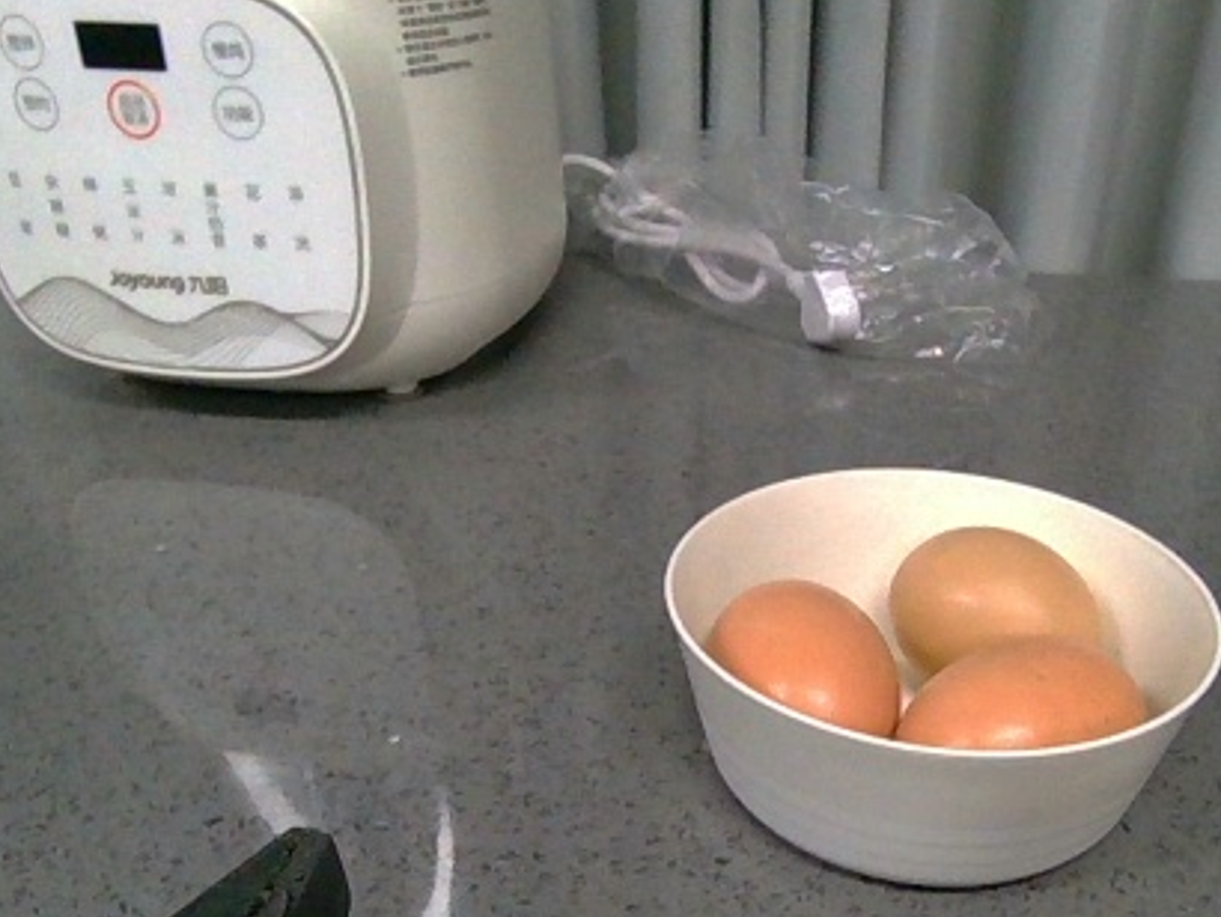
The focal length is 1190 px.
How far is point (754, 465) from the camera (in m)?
0.428
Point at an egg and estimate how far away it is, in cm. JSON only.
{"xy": [802, 644], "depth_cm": 24.9}
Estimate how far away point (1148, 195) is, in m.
0.659
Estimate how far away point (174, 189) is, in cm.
40.0
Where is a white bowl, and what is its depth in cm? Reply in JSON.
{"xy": [900, 811], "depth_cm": 22.3}
